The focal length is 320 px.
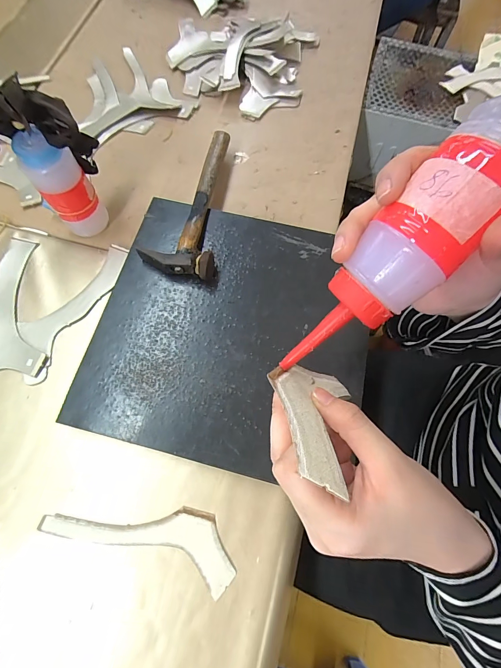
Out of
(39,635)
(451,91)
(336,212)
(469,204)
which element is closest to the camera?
(469,204)

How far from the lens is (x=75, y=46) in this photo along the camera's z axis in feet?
1.79

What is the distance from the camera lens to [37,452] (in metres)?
0.33

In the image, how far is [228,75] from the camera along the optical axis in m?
0.51

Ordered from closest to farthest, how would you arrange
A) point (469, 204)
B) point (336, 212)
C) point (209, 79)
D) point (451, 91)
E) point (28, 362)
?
point (469, 204)
point (28, 362)
point (336, 212)
point (209, 79)
point (451, 91)

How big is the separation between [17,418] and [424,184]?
414 mm

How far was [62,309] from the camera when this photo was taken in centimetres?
38.7

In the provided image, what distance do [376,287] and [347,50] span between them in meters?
0.64

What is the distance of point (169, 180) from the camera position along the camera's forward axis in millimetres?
470

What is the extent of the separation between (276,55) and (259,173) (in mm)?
230

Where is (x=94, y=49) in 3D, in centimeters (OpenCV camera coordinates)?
(-26.5, -48.2, 54.2)

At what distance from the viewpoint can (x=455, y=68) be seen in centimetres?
57.6

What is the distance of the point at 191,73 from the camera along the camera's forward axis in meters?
0.53

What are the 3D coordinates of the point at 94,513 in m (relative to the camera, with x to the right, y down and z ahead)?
(-0.154, 0.177, 0.316)

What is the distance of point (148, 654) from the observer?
0.28m

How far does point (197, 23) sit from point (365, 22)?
319 millimetres

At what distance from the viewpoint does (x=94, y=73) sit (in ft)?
1.73

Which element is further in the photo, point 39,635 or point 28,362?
point 28,362

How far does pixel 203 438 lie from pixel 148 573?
0.431 feet

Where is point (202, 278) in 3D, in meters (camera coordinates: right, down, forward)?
(-0.055, -0.065, 0.369)

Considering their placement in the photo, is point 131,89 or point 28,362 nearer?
point 28,362

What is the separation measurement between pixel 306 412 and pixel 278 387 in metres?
0.02
